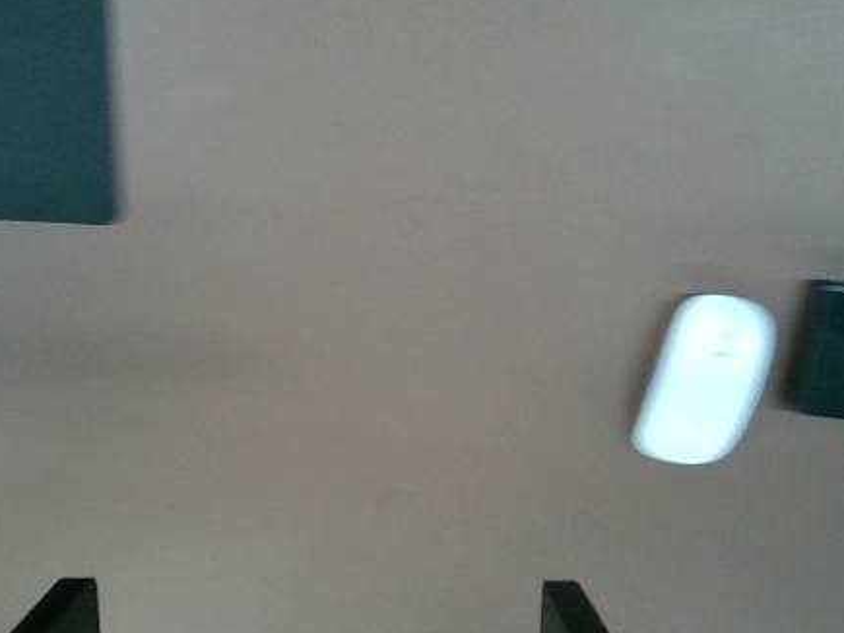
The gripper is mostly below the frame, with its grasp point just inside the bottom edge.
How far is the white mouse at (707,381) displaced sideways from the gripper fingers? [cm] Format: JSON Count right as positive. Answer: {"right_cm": 21.5}
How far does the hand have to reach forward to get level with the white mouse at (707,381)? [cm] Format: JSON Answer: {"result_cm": 28.9}
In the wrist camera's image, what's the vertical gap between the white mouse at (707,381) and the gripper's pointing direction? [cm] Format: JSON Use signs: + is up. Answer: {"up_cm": 1.0}
